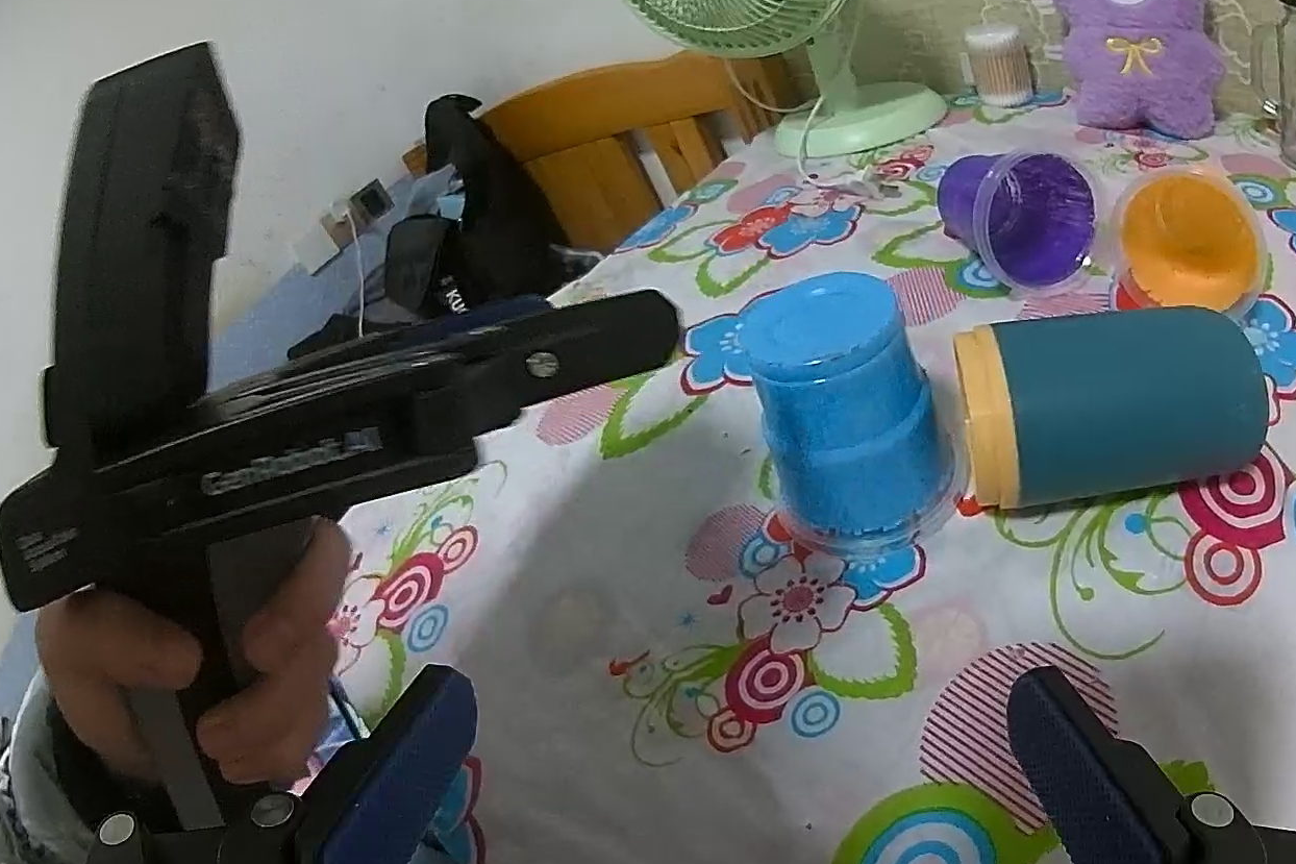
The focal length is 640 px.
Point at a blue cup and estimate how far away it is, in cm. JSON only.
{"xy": [857, 446], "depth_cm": 20.1}
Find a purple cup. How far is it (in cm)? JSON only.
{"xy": [1025, 211], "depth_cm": 30.6}
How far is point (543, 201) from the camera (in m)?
1.002
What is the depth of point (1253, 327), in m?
0.222
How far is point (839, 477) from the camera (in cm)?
20.9
